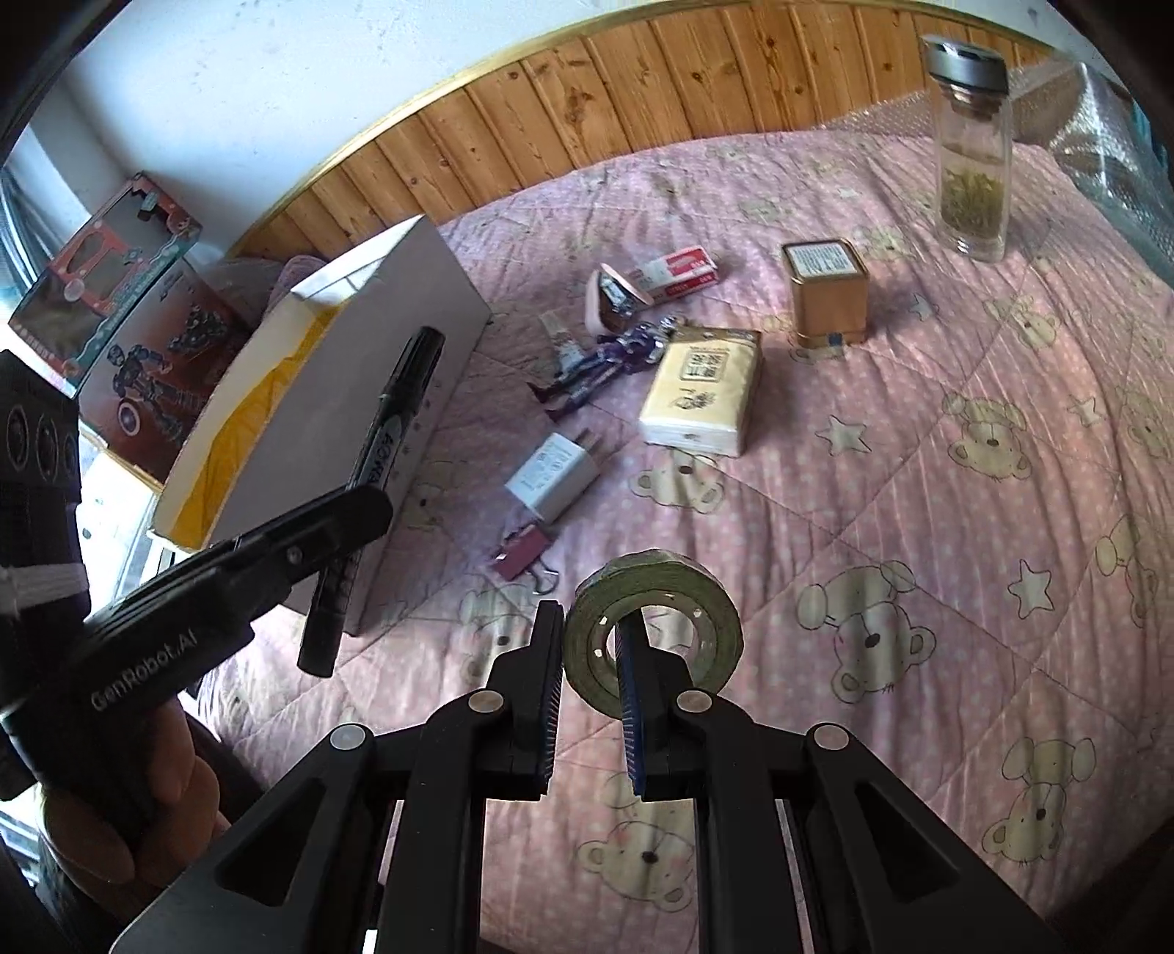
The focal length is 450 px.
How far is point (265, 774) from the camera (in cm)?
22.6
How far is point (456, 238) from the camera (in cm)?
56.5
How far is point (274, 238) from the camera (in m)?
0.66
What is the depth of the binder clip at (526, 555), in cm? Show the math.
Actual span: about 3.6 cm
Edge pixels: (503, 541), (559, 574)
Span in the image = sqrt((559 - 503)^2 + (574 - 541)^2) = 65 px
Depth = focal length * actual span / span in the image = 450 * 3.6 / 65 = 24.9 cm
